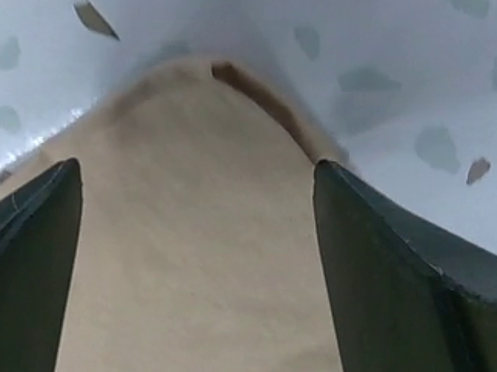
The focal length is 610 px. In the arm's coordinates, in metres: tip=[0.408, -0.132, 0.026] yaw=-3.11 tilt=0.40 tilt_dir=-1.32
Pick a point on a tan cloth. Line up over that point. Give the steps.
Tan cloth: pixel (197, 355)
Where the gripper would land: (202, 142)
Error right in the image ≈ -0.003 m
Error up in the image ≈ -0.090 m
Image right, in the arm's axes = (cos(yaw), sin(yaw)) = (cos(-3.11), sin(-3.11)) = (-1.000, -0.032)
Image up, in the arm's axes = (-sin(yaw), cos(yaw)) = (0.032, -1.000)
Move = error right * image right + error up * image up = -0.003 * (-1.000, -0.032) + (-0.090) * (0.032, -1.000) = (0.000, 0.090) m
New position = tip + move = (0.408, -0.132) + (0.000, 0.090) = (0.408, -0.042) m
Distance to move = sqrt(0.000^2 + 0.090^2) = 0.090 m
Lined up to begin with (within 0.02 m)? 0.090 >= 0.02, so no
